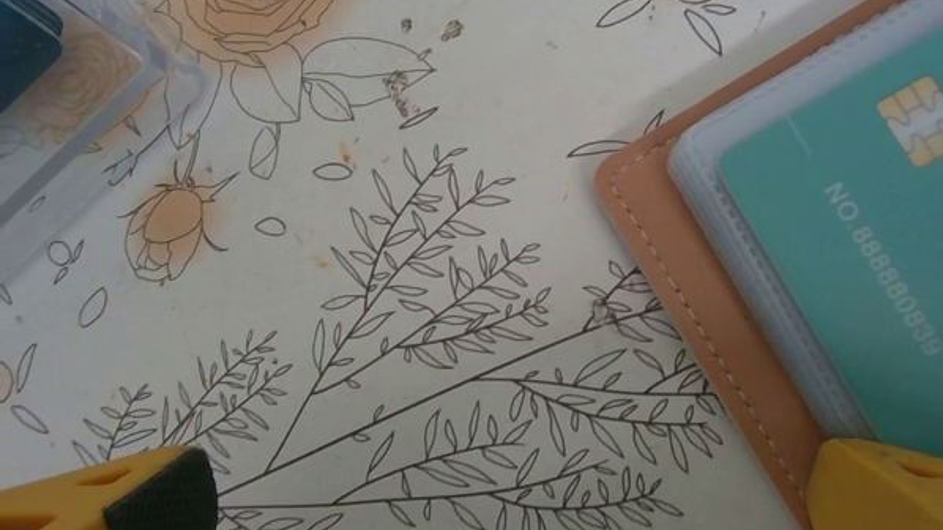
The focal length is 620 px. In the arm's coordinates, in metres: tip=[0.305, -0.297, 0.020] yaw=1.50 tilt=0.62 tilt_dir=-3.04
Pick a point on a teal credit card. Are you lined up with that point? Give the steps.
Teal credit card: at (871, 194)
Where the gripper would land, going straight down: (519, 460)
Offset right in the image ~ 0.055 m
Offset up in the image ~ 0.040 m
Image right, in the arm's axes = (cos(yaw), sin(yaw)) = (cos(1.50), sin(1.50)) = (0.071, 0.997)
Image up, in the arm's axes = (-sin(yaw), cos(yaw)) = (-0.997, 0.071)
Move = offset right * image right + offset up * image up = 0.055 * (0.071, 0.997) + 0.040 * (-0.997, 0.071) = (-0.036, 0.058) m
New position = tip + move = (0.305, -0.297) + (-0.036, 0.058) = (0.269, -0.239) m
Length of the move = sqrt((-0.036)**2 + 0.058**2) = 0.068 m
Lined up (within 0.02 m)? 0.068 >= 0.02, so no
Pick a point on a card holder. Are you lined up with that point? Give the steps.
Card holder: at (642, 202)
Where the gripper would land, going straight down: (519, 460)
Offset right in the image ~ 0.023 m
Offset up in the image ~ 0.043 m
Image right, in the arm's axes = (cos(yaw), sin(yaw)) = (cos(1.50), sin(1.50)) = (0.071, 0.997)
Image up, in the arm's axes = (-sin(yaw), cos(yaw)) = (-0.997, 0.071)
Move = offset right * image right + offset up * image up = 0.023 * (0.071, 0.997) + 0.043 * (-0.997, 0.071) = (-0.041, 0.026) m
New position = tip + move = (0.305, -0.297) + (-0.041, 0.026) = (0.264, -0.271) m
Length of the move = sqrt((-0.041)**2 + 0.026**2) = 0.049 m
Lined up (within 0.02 m)? 0.049 >= 0.02, so no
